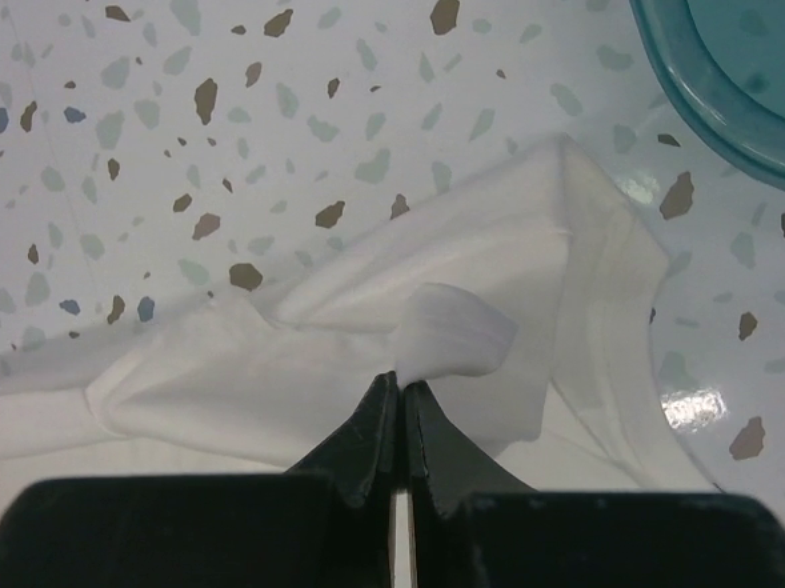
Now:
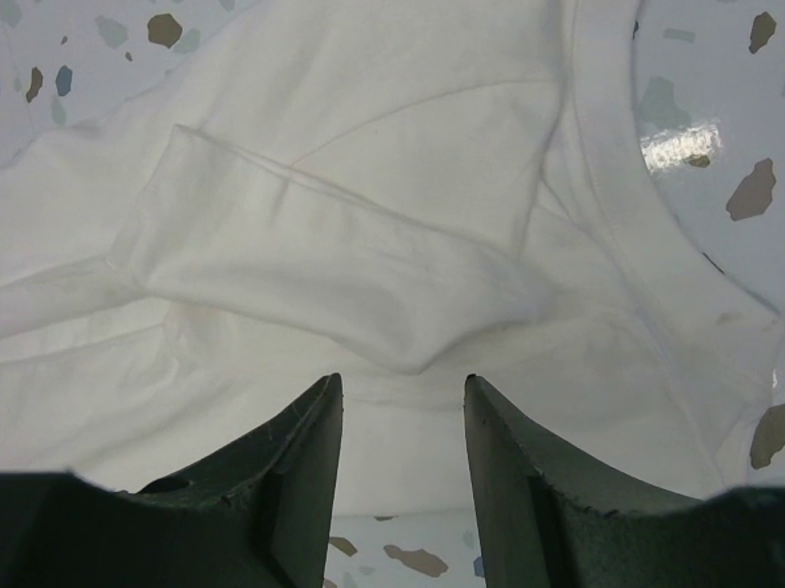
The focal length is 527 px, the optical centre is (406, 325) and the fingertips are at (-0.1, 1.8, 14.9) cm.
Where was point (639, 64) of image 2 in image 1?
[656, 342]
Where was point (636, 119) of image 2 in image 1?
[656, 383]
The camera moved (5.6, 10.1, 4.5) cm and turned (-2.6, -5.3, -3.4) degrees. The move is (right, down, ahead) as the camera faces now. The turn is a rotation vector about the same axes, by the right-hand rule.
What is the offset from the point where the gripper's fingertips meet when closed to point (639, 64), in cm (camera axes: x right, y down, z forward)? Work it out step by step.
In image 1: (656, 342)
Lens distortion: small
With the camera's turn undone = (656, 342) rotated by (2.6, 5.3, 3.4) degrees = (717, 335)
Shift in y = 335 − 64 = 271 px
Pixels from centre = 335 − 325 = 10 px
Depth = (focal length × move down − pixels from centre × move ahead) / shift = (527 × 10.1 − 10 × 4.5) / 271 = (5322.7 − 45) / 271 = 5277.7 / 271 = 19.5 cm
Right of the camera ≈ 8.7 cm
Down from the camera ≈ -9.8 cm
Offset = (right, down, depth) − fingertips = (8.7, -9.8, 19.5) − (-0.1, 1.8, 14.9) = (8.8, -11.6, 4.6) cm
If I closed now, would that point be between the fingertips? no
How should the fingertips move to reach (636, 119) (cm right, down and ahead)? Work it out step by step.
In image 1: (656, 383)
Lens distortion: small
With the camera's turn undone = (656, 383) rotated by (2.6, 5.3, 3.4) degrees = (714, 378)
Shift in y = 378 − 119 = 259 px
Pixels from centre = 378 − 325 = 53 px
Depth = (focal length × move down − pixels from centre × move ahead) / shift = (527 × 10.1 − 53 × 4.5) / 259 = (5322.7 − 238.5) / 259 = 5084.2 / 259 = 19.6 cm
Right of the camera ≈ 8.7 cm
Down from the camera ≈ -7.8 cm
Offset = (right, down, depth) − fingertips = (8.7, -7.8, 19.6) − (-0.1, 1.8, 14.9) = (8.8, -9.6, 4.7) cm
If I closed now, would that point be between the fingertips? no
